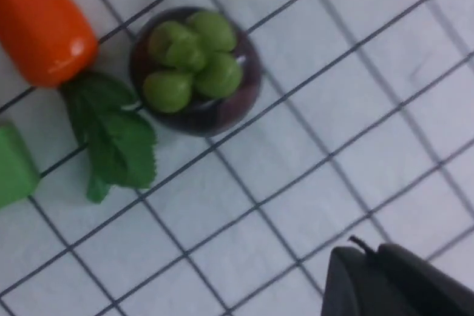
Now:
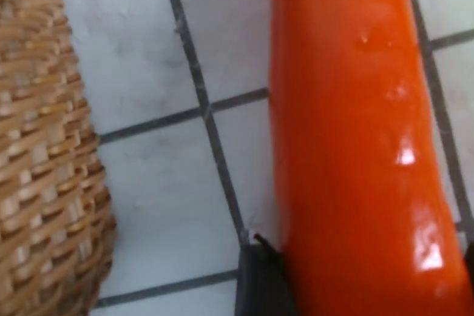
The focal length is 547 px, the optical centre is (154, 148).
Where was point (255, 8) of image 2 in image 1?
out of view
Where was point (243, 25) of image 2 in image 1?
out of view
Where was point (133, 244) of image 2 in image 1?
out of view
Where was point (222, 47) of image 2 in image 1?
out of view
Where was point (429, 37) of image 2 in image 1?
out of view
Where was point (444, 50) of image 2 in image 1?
out of view
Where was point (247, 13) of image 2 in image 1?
out of view
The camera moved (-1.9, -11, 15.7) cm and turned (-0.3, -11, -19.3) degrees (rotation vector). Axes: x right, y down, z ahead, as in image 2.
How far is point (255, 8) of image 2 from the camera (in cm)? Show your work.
Match in image 1: out of view, so can't triangulate
Depth by eye ≈ 12.2 cm
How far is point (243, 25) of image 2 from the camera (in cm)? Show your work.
Match in image 1: out of view, so can't triangulate
Depth by eye ≈ 12.3 cm
